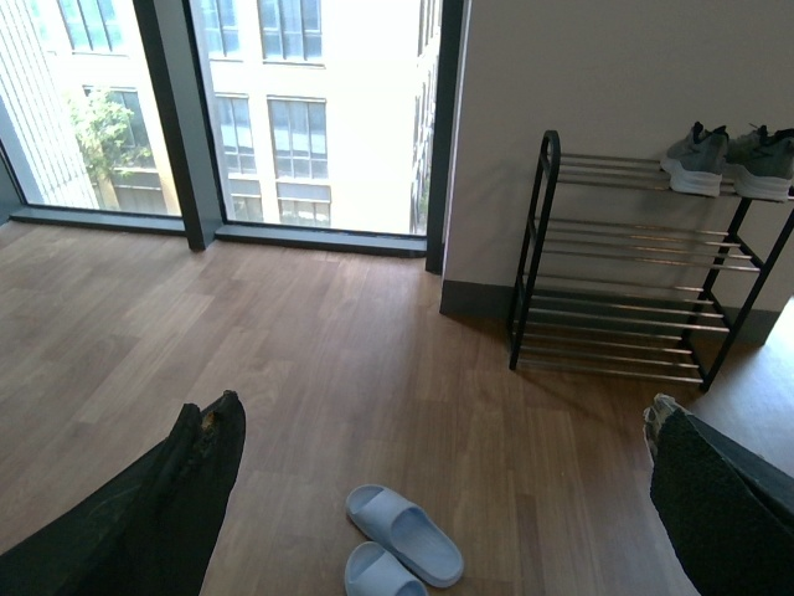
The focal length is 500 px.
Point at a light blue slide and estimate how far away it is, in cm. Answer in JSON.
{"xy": [395, 522], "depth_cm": 76.3}
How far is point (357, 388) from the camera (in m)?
1.069
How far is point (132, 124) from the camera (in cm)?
178.0
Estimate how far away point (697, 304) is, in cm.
120.9
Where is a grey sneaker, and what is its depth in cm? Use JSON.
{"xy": [692, 162], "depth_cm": 90.4}
